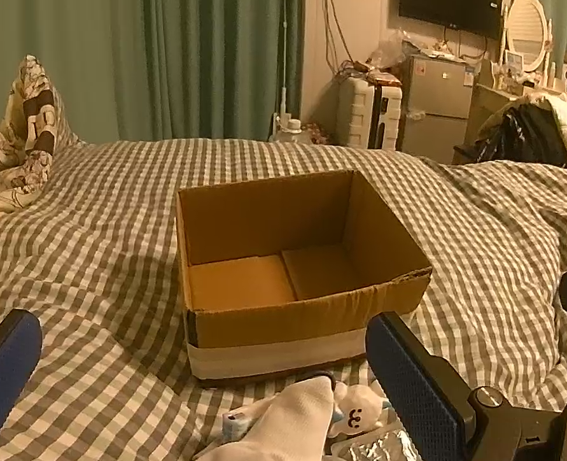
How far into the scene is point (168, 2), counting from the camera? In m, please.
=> 1.946 m
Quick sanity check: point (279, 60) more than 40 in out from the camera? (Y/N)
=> Y
